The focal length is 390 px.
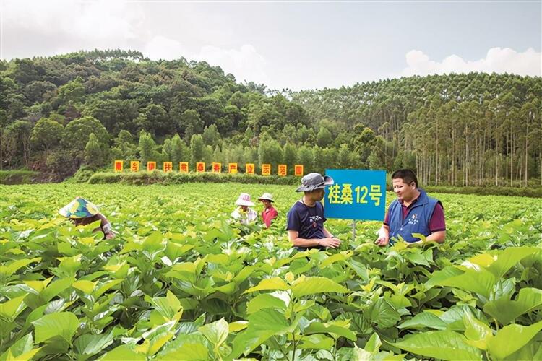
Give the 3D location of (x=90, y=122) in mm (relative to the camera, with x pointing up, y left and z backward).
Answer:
(6808, 21101, -46031)

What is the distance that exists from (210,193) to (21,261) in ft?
55.4

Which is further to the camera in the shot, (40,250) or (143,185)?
(143,185)

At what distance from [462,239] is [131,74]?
72.4 meters

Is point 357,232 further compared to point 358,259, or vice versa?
point 357,232

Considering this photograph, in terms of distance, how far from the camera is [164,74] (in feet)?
239

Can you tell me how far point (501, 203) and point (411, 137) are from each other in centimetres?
3944

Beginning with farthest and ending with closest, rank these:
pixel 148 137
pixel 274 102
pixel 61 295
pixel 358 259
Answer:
pixel 274 102 → pixel 148 137 → pixel 358 259 → pixel 61 295

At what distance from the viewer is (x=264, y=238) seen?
2.81m

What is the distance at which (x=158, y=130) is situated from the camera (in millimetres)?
57531

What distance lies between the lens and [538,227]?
3924mm

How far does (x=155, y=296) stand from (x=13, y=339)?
1.60 feet

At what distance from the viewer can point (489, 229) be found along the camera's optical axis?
322 cm

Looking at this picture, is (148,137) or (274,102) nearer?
(148,137)

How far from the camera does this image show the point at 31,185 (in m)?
22.7

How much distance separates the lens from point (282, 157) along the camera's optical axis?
134 feet

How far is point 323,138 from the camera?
2393 inches

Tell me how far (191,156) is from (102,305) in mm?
42540

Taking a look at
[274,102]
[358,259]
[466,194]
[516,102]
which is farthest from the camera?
[274,102]

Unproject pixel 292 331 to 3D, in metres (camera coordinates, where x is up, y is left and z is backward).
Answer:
(-0.32, -0.04, -0.83)

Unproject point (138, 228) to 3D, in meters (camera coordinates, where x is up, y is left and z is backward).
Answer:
(-0.40, 1.10, -3.25)

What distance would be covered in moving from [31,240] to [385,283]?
1813mm

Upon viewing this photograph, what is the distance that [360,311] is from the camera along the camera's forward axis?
138 centimetres
